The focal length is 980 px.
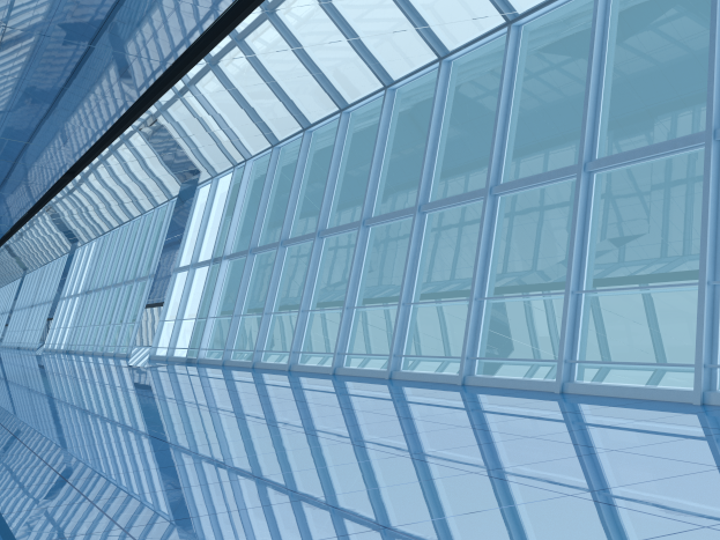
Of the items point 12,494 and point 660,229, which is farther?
point 660,229

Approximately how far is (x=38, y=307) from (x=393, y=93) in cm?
4406

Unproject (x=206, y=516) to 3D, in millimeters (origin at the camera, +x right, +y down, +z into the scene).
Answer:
(-787, 1195, 5626)

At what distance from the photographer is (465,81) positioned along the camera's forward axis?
42080mm

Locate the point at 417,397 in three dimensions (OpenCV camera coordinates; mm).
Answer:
(616, 1269, 11264)

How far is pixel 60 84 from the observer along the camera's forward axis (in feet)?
38.6

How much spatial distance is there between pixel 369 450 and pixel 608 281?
37627 millimetres

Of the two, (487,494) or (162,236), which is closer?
(487,494)

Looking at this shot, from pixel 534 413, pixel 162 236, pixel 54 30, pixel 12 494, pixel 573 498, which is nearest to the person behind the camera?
pixel 573 498

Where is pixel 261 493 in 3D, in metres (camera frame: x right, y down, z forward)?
(-0.56, 1.20, 6.18)

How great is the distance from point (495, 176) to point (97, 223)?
23425mm

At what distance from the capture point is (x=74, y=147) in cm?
1543

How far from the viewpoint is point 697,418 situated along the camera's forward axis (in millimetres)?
7900

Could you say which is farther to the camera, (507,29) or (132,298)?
(132,298)

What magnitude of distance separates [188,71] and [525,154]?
32.8 meters

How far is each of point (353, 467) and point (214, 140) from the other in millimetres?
12109

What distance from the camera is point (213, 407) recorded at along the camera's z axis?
11910 mm

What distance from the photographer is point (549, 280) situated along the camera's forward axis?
4145 cm

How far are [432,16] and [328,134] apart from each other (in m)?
29.0

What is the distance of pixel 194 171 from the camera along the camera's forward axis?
2343 centimetres

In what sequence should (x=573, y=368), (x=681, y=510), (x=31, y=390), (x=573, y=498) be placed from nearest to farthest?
(x=681, y=510)
(x=573, y=498)
(x=573, y=368)
(x=31, y=390)

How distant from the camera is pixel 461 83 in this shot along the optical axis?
138 feet

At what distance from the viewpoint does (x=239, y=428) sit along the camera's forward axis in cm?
959
